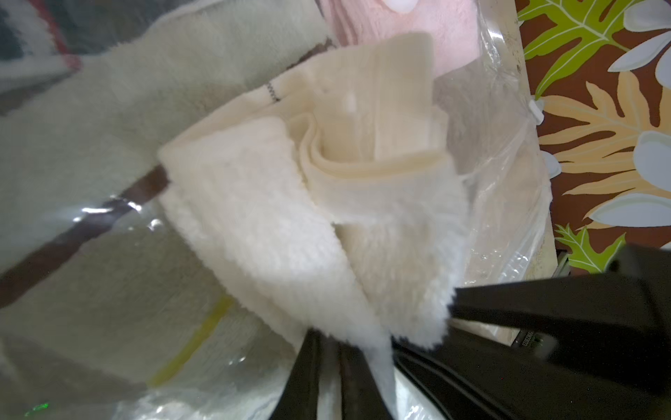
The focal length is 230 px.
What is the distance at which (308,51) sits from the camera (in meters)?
0.115

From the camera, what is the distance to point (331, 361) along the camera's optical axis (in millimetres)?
75

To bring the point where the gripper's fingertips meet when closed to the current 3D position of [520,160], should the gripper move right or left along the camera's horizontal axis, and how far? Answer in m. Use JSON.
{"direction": "right", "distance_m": 0.319}

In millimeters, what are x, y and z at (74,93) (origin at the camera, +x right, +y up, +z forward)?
(-77, 31, 70)

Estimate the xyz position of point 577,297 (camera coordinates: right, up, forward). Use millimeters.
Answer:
(71, -25, 69)

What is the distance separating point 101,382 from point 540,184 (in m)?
0.612

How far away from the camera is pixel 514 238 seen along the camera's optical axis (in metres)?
0.353

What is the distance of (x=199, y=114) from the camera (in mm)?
87

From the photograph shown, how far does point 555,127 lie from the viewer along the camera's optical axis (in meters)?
0.499

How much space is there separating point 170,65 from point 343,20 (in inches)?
4.03

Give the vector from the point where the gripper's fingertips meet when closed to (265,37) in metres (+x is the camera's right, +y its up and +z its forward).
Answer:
(-0.030, 0.120, 0.009)

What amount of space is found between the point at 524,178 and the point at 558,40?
0.991ft

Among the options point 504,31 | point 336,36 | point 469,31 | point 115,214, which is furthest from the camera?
point 504,31

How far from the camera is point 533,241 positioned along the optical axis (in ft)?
1.314

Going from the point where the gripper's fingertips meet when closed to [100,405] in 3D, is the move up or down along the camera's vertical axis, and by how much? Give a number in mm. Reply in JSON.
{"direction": "down", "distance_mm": 19}

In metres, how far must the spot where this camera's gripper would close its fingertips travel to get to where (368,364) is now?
0.021

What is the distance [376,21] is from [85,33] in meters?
0.146

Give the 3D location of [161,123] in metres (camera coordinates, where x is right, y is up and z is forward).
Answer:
(-0.059, 0.027, 0.081)

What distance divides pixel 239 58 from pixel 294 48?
0.028m

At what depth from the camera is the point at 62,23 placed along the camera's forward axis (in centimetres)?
7.4

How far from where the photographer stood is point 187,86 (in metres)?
0.086

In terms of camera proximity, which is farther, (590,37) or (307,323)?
(590,37)

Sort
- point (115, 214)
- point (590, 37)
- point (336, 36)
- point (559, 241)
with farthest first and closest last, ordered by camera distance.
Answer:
point (559, 241), point (590, 37), point (336, 36), point (115, 214)

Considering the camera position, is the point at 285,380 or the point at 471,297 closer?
the point at 471,297

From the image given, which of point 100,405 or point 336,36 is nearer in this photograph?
point 100,405

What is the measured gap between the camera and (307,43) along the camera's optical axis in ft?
0.379

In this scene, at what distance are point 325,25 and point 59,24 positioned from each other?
0.336ft
